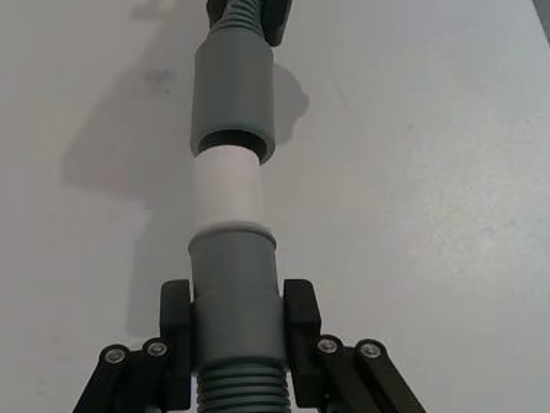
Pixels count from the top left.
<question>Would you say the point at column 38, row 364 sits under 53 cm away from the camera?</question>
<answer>Yes.</answer>
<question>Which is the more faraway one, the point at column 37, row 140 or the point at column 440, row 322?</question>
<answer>That would be the point at column 37, row 140.</answer>
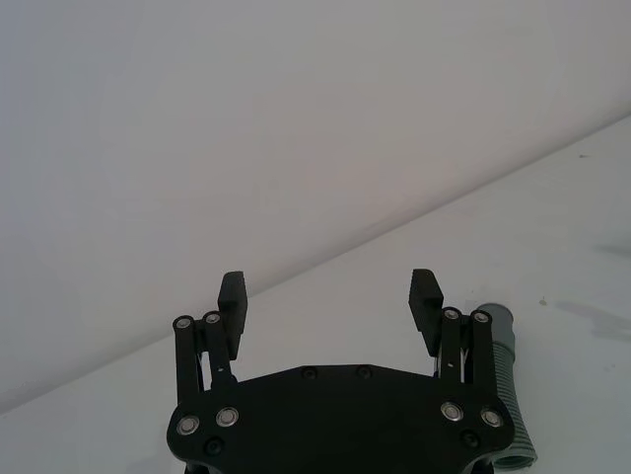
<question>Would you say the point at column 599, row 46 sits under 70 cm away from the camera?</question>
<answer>Yes.</answer>
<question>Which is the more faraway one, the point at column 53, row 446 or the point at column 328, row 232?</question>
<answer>That would be the point at column 328, row 232.</answer>
